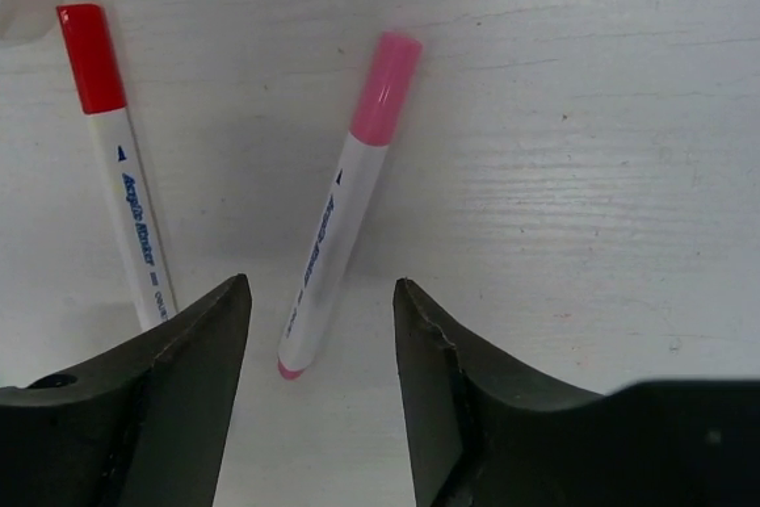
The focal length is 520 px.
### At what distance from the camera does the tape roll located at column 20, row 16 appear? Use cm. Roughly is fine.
Roughly 15 centimeters

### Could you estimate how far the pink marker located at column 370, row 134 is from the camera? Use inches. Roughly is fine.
Roughly 6 inches

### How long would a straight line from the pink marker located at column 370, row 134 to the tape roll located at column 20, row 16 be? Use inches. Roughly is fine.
Roughly 4 inches

